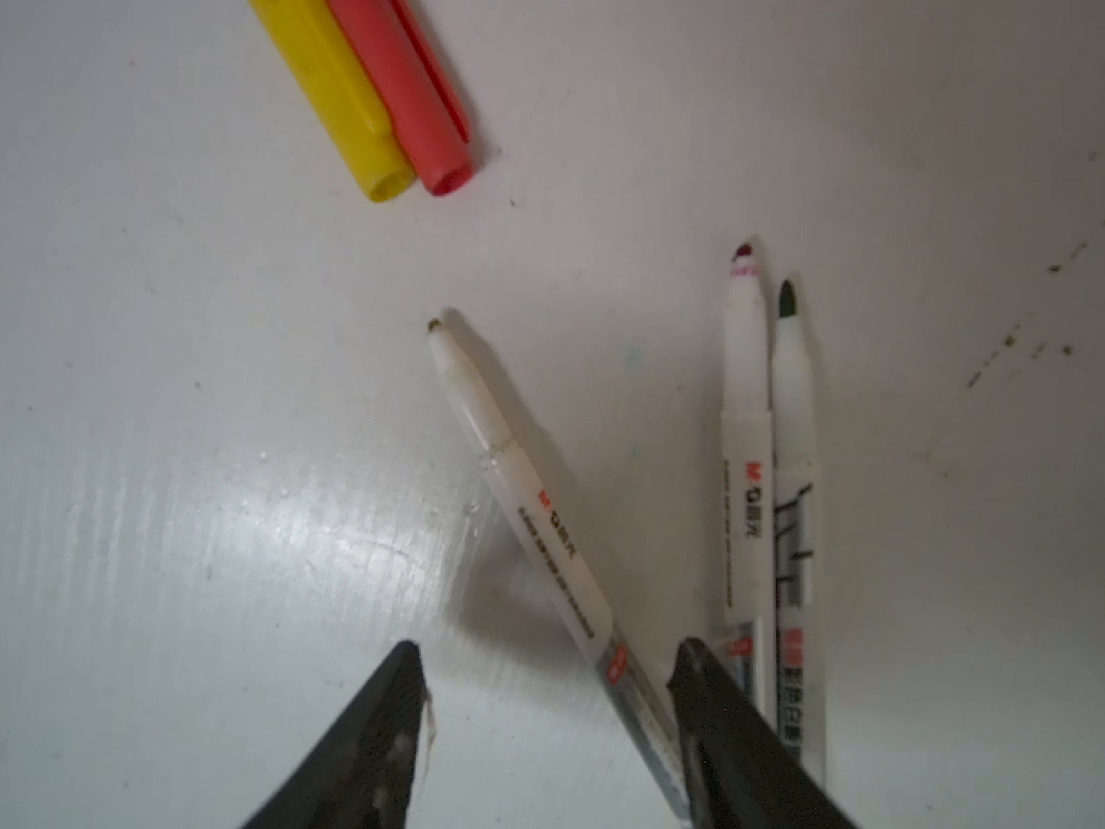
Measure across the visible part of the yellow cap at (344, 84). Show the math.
True span ≈ 1.2 cm
Edges: (311, 104), (365, 73)
Span in pixels = √((365 − 311)² + (104 − 73)²) = 62 px
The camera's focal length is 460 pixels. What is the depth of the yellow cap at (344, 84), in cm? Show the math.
Distance from the camera = focal length × true span ÷ span in pixels = 460 × 1.2 ÷ 62 = 8.9 cm
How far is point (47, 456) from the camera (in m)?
0.10
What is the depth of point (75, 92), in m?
0.09
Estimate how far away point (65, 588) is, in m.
0.11
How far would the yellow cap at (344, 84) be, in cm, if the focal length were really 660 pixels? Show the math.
Distance from the camera = focal length × true span ÷ span in pixels = 660 × 1.2 ÷ 62 = 12.8 cm
